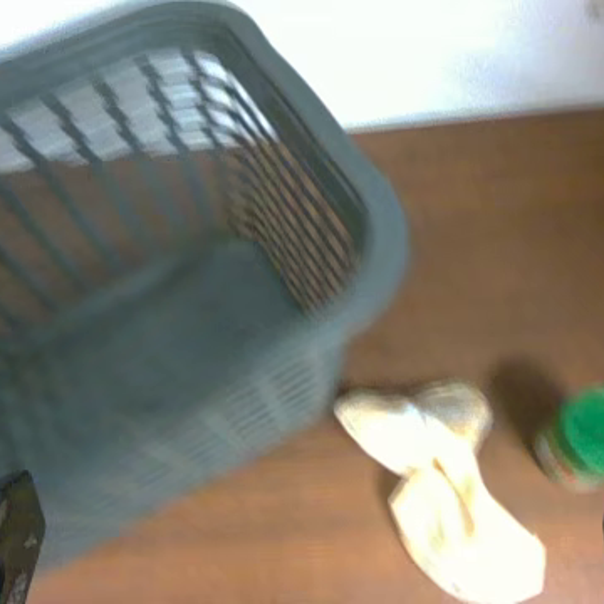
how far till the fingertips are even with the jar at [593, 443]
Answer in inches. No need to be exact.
11 in
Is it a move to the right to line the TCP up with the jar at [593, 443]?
Yes
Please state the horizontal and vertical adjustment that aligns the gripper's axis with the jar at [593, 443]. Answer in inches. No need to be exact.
Right: 8 in, then down: 8 in
